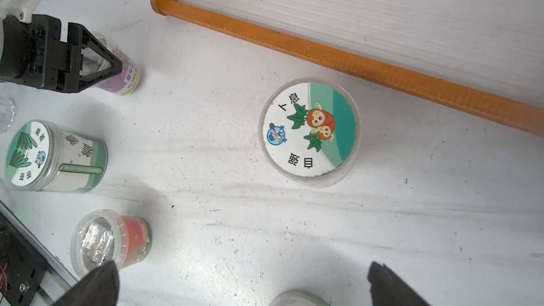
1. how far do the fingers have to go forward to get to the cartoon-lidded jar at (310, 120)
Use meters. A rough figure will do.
approx. 0.14m
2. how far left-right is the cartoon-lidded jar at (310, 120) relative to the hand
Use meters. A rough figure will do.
right 0.06m
